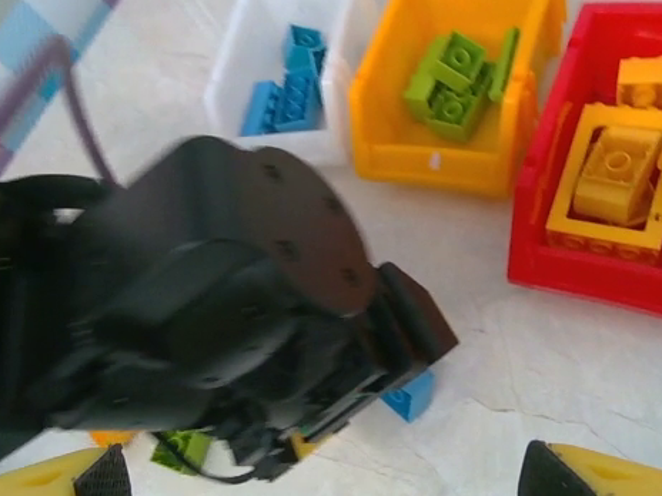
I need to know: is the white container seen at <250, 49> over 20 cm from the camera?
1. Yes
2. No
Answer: 1.
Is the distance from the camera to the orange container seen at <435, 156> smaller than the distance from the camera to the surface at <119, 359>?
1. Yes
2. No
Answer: 2.
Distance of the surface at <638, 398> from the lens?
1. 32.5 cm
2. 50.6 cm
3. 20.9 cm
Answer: 1.
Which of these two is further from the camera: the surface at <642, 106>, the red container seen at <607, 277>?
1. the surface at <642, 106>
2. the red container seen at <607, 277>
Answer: 1.
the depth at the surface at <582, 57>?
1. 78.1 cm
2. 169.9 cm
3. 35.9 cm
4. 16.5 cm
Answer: 3.
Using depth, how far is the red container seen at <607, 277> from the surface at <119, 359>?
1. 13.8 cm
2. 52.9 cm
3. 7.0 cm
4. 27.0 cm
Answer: 4.
